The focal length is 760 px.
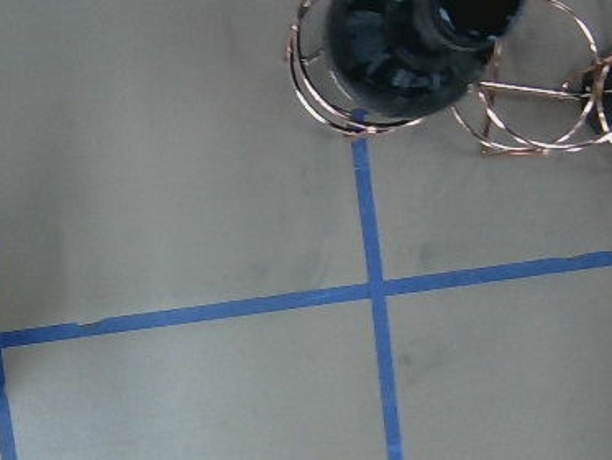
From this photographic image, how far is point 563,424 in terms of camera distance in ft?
1.625

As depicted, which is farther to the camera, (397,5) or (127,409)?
(127,409)

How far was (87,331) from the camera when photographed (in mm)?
472

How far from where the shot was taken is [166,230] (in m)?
0.471

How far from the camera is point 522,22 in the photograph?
18.69 inches

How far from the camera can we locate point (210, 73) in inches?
18.34

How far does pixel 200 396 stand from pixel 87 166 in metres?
0.161

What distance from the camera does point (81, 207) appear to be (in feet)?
1.531

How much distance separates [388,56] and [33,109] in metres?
0.258

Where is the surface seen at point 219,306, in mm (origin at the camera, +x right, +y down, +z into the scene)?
(-55, 48, 476)

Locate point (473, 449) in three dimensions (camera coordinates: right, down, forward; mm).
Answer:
(108, 141, 493)

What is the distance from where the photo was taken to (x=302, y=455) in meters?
0.486

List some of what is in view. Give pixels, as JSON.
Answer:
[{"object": "rose-gold wire basket", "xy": [537, 120]}]

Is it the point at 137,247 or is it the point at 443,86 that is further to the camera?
the point at 137,247

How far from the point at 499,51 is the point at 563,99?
1.99 inches

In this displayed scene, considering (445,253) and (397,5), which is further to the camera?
(445,253)

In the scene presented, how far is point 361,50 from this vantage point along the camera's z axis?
30.2 centimetres
